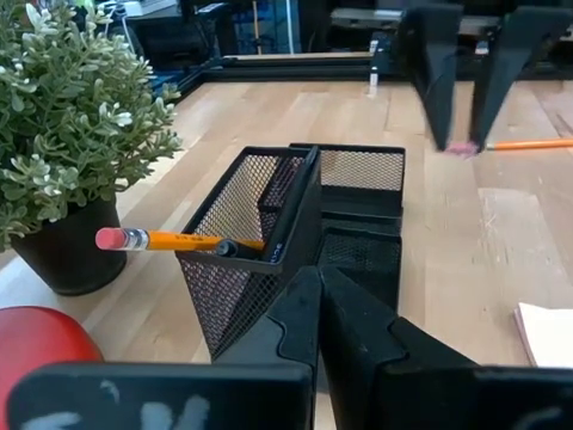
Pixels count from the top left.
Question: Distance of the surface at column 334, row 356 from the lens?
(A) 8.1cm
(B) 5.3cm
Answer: A

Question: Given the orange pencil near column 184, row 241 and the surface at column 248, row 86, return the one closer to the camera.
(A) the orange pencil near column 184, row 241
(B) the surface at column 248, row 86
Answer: A

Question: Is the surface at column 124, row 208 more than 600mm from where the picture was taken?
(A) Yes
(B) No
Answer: B

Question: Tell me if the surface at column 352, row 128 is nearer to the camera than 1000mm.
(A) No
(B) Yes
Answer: B

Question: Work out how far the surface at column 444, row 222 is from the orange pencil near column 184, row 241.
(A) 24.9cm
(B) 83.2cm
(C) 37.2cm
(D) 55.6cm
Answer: A

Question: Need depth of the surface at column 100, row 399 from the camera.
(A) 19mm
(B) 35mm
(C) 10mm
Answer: B

